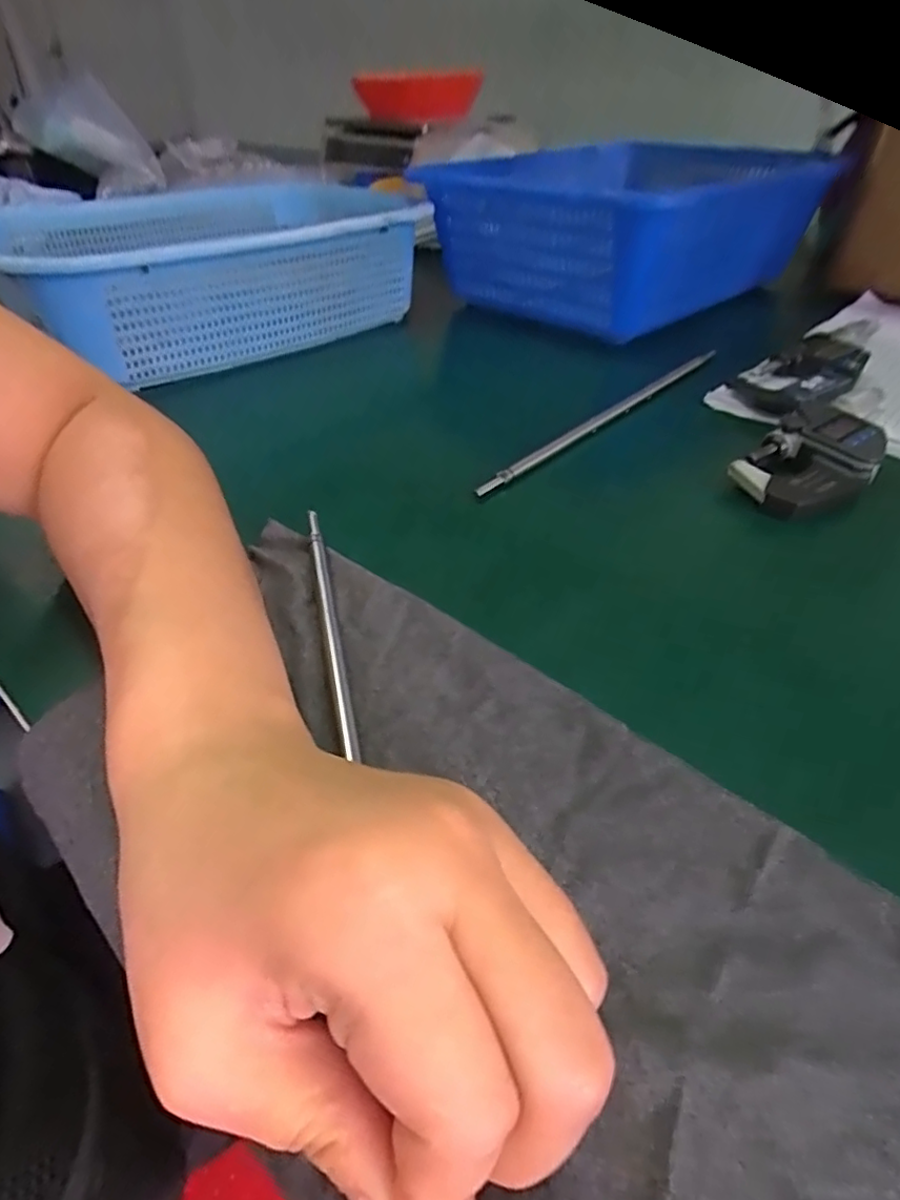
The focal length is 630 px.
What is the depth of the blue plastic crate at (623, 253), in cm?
58.6
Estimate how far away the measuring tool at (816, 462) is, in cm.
32.4
